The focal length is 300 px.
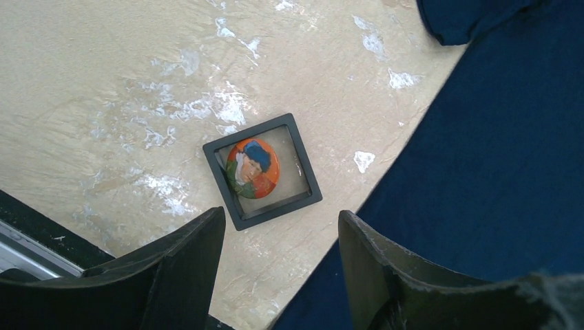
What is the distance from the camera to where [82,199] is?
0.230m

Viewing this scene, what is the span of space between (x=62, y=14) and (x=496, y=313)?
0.293m

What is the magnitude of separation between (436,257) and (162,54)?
0.274m

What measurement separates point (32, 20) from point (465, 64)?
32.7 cm

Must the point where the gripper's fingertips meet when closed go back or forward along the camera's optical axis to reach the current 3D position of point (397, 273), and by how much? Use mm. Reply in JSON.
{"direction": "back", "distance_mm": 76}

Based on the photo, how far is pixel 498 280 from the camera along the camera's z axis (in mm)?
256

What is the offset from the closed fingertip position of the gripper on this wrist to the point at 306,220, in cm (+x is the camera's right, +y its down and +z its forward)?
(1.6, 2.0, 9.5)

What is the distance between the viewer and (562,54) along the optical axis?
238mm

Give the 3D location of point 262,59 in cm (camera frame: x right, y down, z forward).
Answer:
(-2.5, -8.2, 22.7)

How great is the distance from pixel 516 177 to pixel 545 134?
0.140 feet

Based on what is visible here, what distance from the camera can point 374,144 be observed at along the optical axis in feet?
0.787

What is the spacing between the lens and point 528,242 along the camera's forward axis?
0.254 metres

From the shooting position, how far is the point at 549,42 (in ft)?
0.773

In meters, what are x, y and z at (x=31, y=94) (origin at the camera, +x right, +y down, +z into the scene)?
(-0.197, -0.053, 0.219)

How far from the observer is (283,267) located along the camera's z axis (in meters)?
0.247

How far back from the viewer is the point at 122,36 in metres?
0.218

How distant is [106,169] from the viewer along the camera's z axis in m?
0.229

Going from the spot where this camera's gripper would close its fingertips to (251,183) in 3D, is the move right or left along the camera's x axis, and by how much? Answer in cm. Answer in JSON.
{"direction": "left", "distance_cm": 2.4}

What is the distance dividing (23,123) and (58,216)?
7.5 centimetres

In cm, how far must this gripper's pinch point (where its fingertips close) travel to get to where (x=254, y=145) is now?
7.8

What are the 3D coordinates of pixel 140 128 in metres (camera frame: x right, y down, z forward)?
(-0.119, -0.029, 0.227)

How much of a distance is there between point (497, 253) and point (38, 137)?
38.3cm
